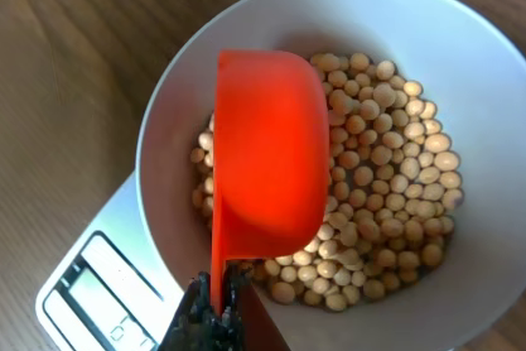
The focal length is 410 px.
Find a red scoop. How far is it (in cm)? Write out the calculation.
Position in the image: (271, 133)
Opposite edges: (215, 181), (327, 183)
Span in pixels = √((327 - 215)² + (183 - 181)²) = 112 px
Physical span ≈ 2.9 cm
Depth = focal length · physical span / span in pixels = 410 · 2.9 / 112 = 10.6 cm
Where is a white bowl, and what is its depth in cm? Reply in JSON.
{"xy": [342, 13], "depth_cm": 13.6}
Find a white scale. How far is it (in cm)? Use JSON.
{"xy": [109, 296], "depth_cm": 20.1}
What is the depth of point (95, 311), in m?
0.203
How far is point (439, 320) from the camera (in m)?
0.120
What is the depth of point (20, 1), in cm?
28.2
